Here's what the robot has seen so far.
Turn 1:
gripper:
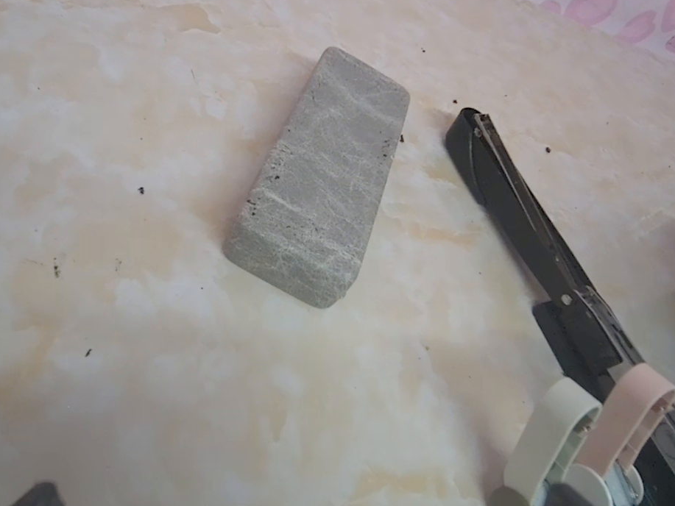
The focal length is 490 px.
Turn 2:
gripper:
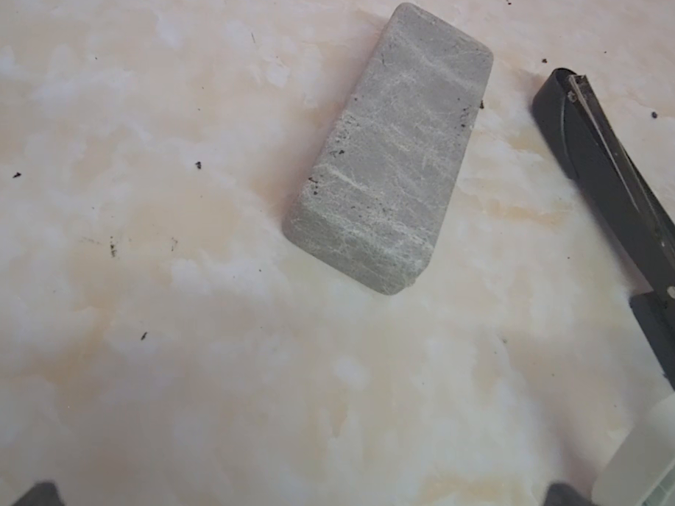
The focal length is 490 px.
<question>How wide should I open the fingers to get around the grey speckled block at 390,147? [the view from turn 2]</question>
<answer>0.064 meters</answer>
